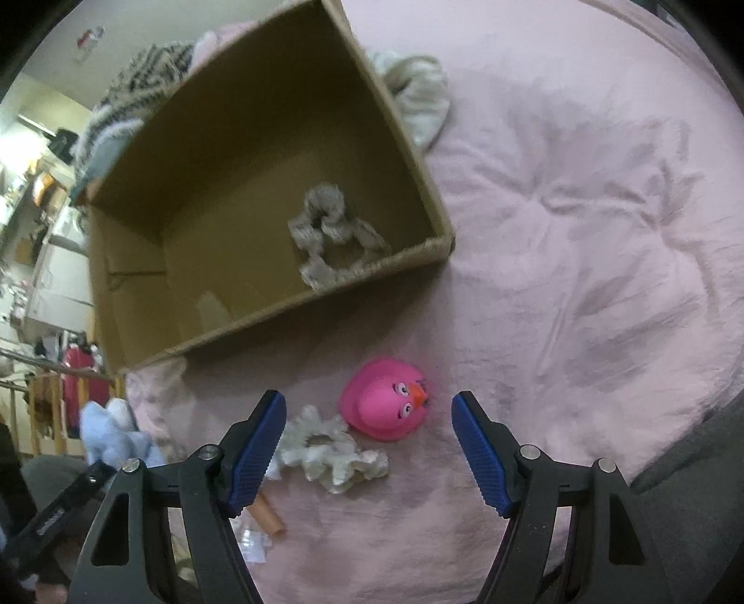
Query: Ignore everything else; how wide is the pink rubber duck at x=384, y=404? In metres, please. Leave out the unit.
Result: 0.04
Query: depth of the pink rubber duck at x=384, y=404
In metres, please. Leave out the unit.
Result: 0.13
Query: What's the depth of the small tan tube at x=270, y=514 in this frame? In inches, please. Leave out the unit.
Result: 7
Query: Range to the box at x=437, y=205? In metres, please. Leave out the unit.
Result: 0.09
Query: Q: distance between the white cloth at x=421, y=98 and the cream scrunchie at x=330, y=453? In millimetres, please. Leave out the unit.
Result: 272
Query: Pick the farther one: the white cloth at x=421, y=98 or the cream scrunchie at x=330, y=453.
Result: white cloth
